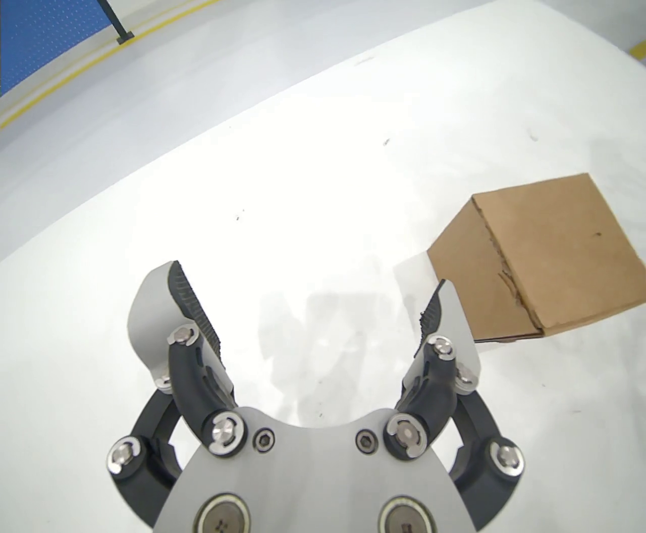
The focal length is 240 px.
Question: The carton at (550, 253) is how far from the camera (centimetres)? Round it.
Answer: Approx. 12 centimetres

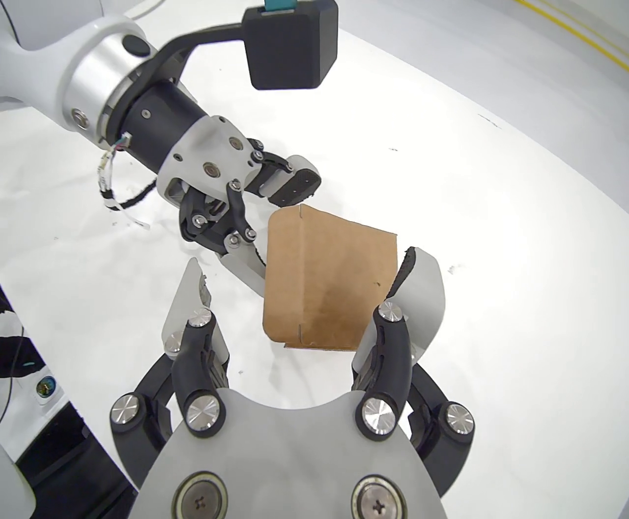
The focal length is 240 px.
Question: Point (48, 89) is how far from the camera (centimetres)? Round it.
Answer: Approx. 12 centimetres

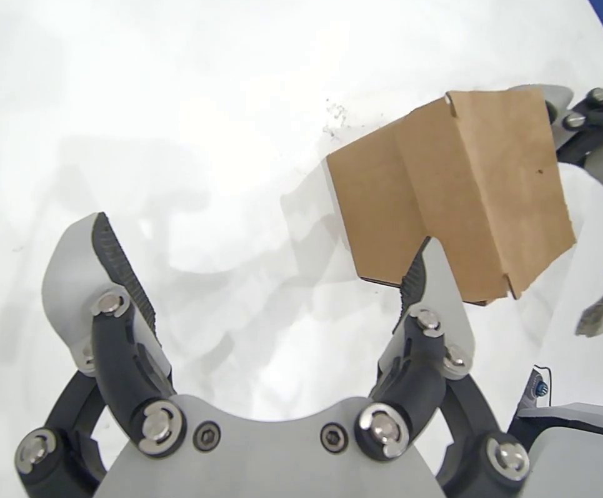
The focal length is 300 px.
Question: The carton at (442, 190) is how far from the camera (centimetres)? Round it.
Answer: Approx. 13 centimetres

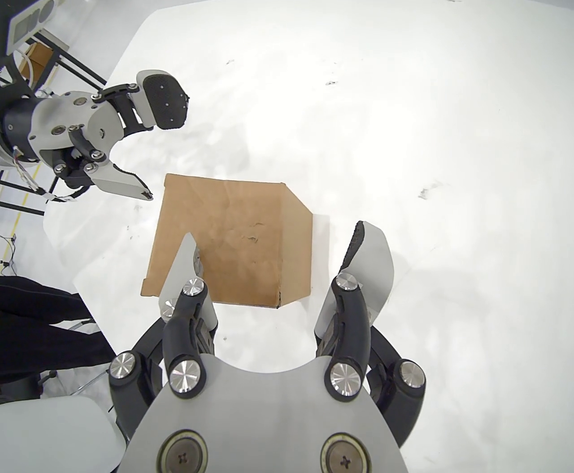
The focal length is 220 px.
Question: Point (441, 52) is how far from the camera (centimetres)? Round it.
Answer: Approx. 19 centimetres

